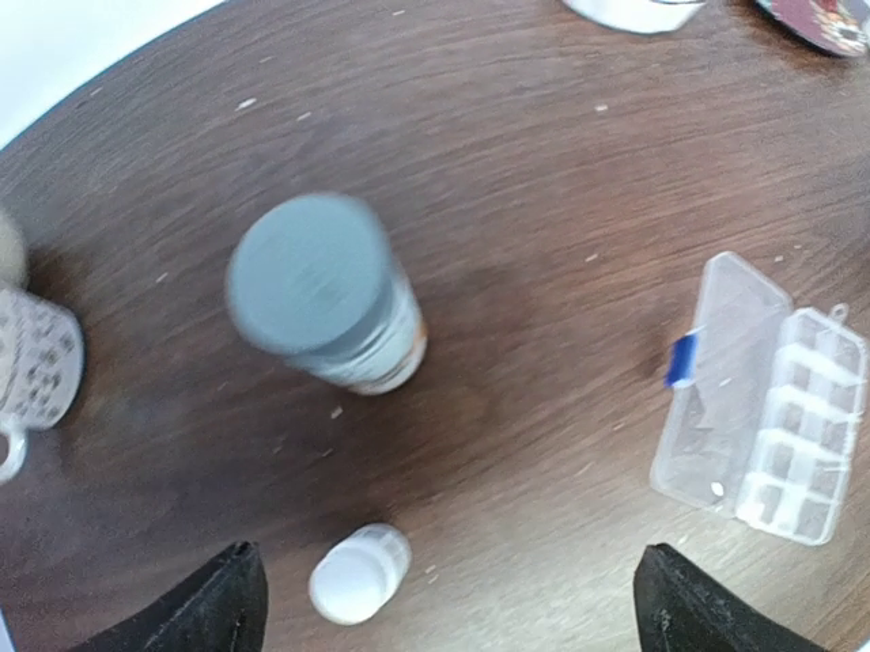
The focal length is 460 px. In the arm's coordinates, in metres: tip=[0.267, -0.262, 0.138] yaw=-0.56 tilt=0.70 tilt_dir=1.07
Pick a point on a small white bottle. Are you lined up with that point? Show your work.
Small white bottle: at (360, 573)
Where the gripper would land, going straight down: (464, 515)
Error right in the image: about -0.038 m
Error up in the image: about -0.018 m
Image right, in the arm's axes = (cos(yaw), sin(yaw)) = (cos(-0.56), sin(-0.56)) = (0.847, -0.531)
Image up, in the arm's axes = (-sin(yaw), cos(yaw)) = (0.531, 0.847)
Move = error right * image right + error up * image up = -0.038 * (0.847, -0.531) + (-0.018) * (0.531, 0.847) = (-0.042, 0.005) m
Target = tip + move = (0.267, -0.262) + (-0.042, 0.005) = (0.225, -0.257) m
Distance to move = sqrt((-0.042)^2 + 0.005^2) = 0.042 m
Lined up (within 0.02 m)? 0.042 >= 0.02, so no
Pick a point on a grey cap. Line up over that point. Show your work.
Grey cap: at (326, 292)
Where the gripper would land, going straight down: (464, 515)
Error right in the image: about -0.038 m
Error up in the image: about 0.074 m
Image right, in the arm's axes = (cos(yaw), sin(yaw)) = (cos(-0.56), sin(-0.56)) = (0.847, -0.531)
Image up, in the arm's axes = (-sin(yaw), cos(yaw)) = (0.531, 0.847)
Move = error right * image right + error up * image up = -0.038 * (0.847, -0.531) + 0.074 * (0.531, 0.847) = (0.007, 0.083) m
Target = tip + move = (0.267, -0.262) + (0.007, 0.083) = (0.274, -0.179) m
Distance to move = sqrt(0.007^2 + 0.083^2) = 0.083 m
Lined up already (within 0.02 m)? 0.083 >= 0.02, so no
